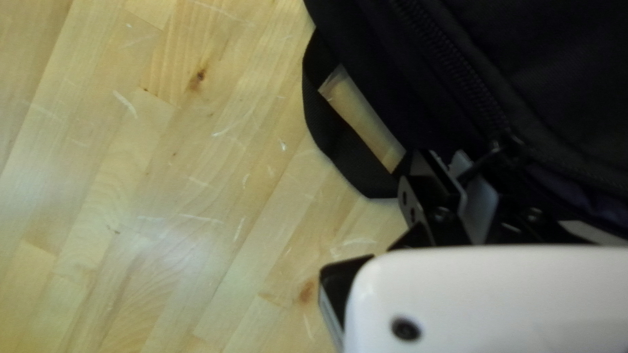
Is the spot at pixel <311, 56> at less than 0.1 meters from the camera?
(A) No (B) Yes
A
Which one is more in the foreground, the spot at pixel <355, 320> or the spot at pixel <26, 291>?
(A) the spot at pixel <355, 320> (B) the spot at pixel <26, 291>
A
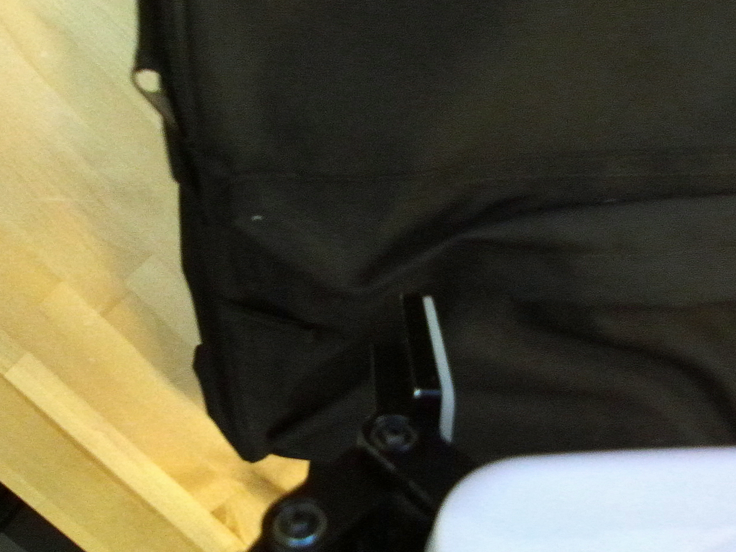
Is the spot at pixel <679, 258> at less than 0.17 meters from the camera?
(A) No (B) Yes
A
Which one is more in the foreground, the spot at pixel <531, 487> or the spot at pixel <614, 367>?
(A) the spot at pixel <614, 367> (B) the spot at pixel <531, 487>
B
